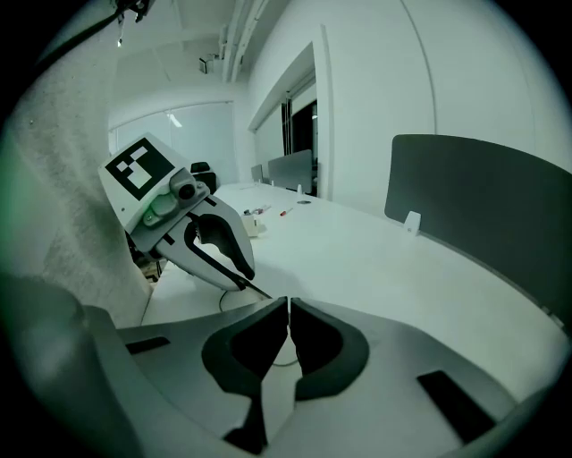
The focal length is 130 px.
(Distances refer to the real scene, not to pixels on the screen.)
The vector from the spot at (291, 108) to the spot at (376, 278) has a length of 171.5 cm.
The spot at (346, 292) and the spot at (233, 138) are 303.2 cm apart.
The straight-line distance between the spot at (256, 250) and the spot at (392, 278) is 24.9 cm.
